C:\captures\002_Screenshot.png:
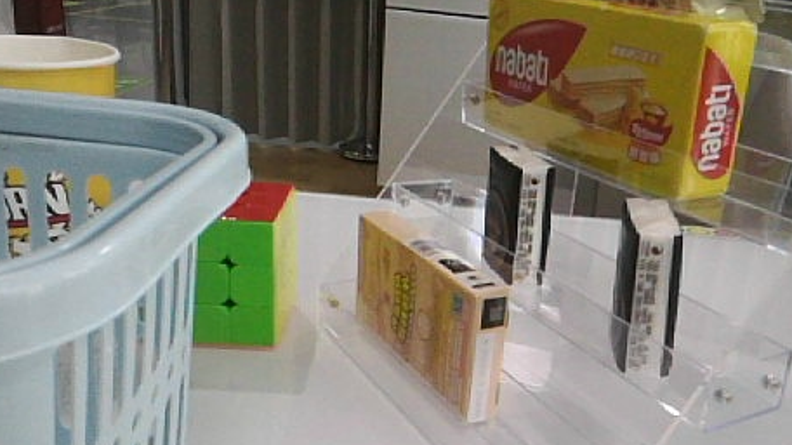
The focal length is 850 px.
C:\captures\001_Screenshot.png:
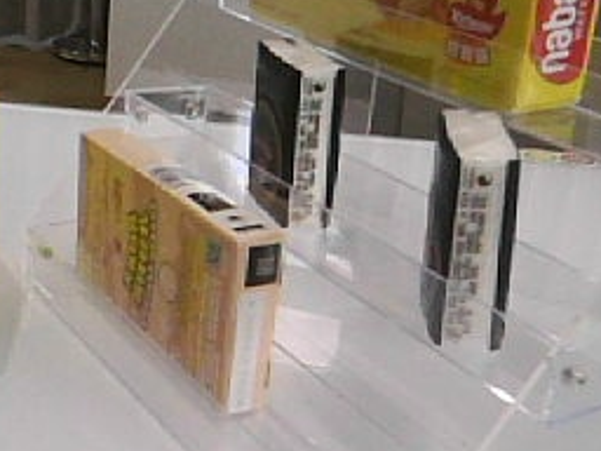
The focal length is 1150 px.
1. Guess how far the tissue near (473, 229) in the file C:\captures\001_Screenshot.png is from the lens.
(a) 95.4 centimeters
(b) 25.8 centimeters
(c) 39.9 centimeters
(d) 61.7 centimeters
c
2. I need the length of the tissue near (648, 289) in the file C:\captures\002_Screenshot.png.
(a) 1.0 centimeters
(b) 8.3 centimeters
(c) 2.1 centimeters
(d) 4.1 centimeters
b
